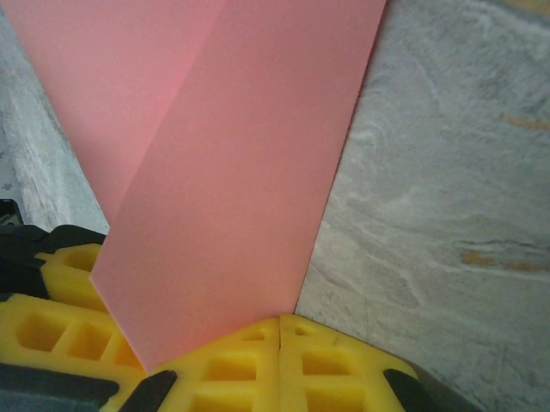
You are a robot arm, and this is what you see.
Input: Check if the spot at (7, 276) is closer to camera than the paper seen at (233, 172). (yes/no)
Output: no
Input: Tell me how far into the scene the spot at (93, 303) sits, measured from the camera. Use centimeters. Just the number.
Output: 10.0
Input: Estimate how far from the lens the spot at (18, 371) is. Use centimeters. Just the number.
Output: 7.1
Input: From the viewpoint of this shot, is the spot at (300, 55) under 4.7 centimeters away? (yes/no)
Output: no
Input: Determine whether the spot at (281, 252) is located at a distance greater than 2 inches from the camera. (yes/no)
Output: yes
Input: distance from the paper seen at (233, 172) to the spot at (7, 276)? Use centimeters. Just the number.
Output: 7.8
